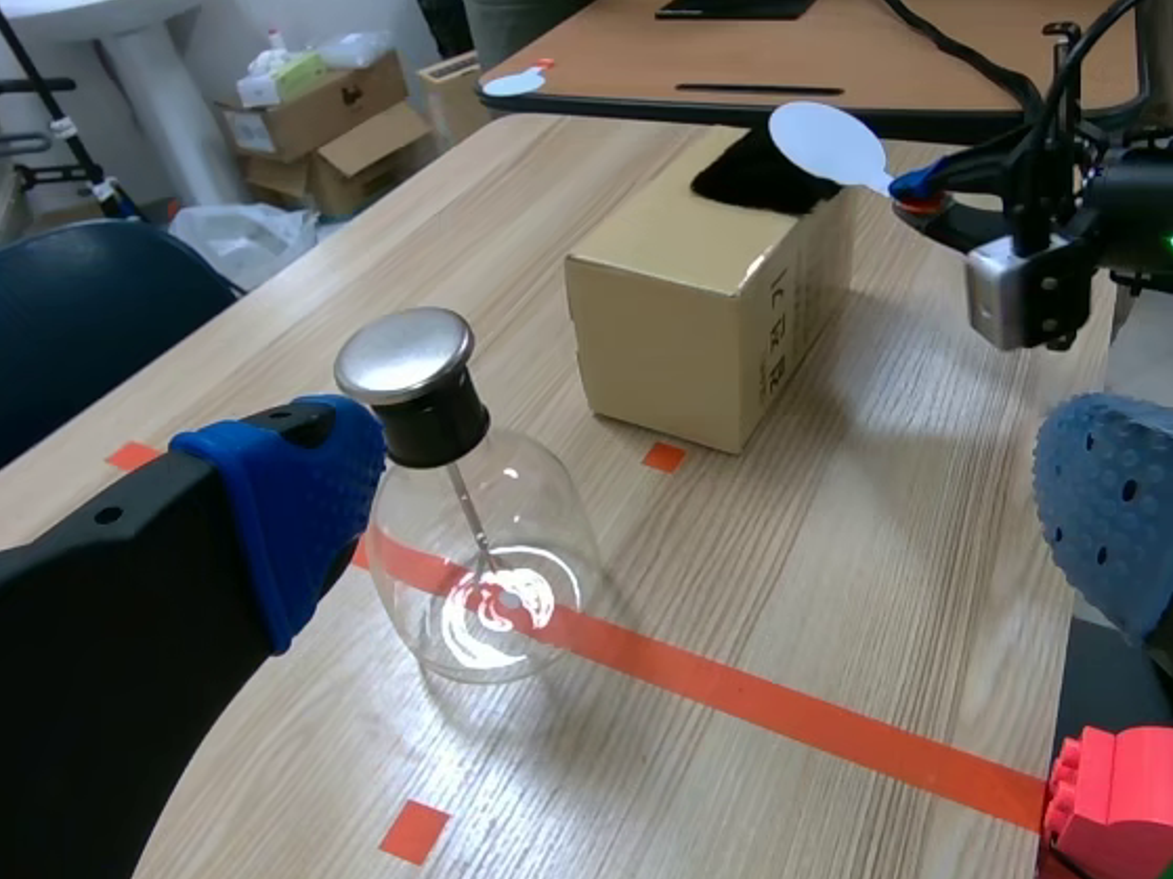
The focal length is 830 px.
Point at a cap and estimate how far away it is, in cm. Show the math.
Position in the image: (401, 366)
Edges: (384, 316), (455, 457)
Apparent size = sqrt((455 - 384)**2 + (457 - 316)**2) = 158 px
Physical size ~ 5.8 cm
Depth = focal length * physical size / apparent size = 830 * 5.8 / 158 = 30.5 cm
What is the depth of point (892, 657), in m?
0.34
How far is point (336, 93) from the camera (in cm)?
214.4
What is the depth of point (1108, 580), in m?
0.09
